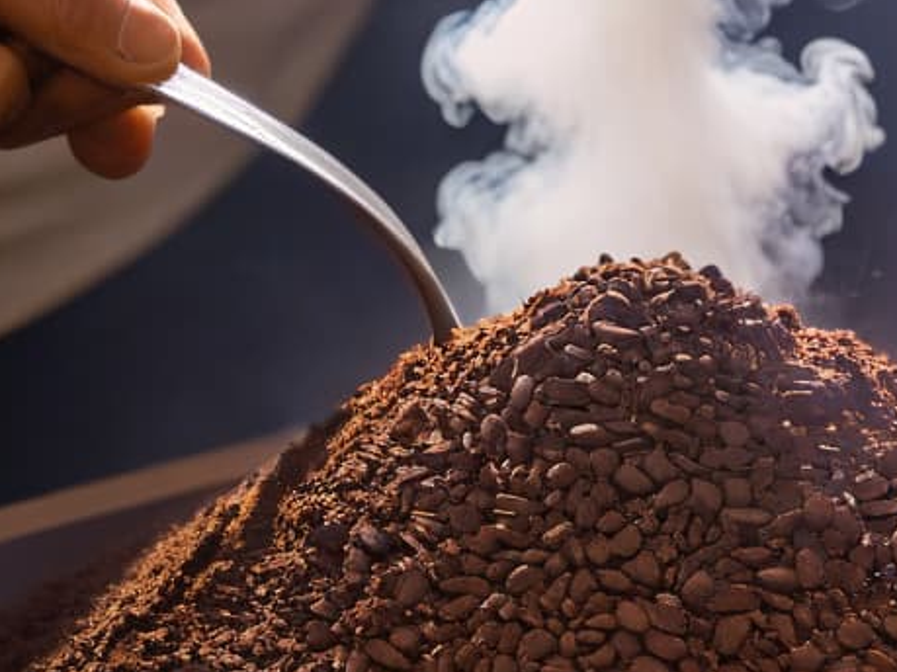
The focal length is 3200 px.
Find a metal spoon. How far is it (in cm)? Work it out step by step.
Location: (317, 168)
Opposite edges: (182, 69), (458, 315)
Apparent span = sqrt((458 - 182)**2 + (315 - 69)**2) = 370 px
Actual span ~ 9.5 cm
Depth = focal length * actual span / apparent span = 3200 * 9.5 / 370 = 82.2 cm
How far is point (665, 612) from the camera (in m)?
0.698
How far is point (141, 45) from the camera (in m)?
0.796
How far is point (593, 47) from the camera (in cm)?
99.5
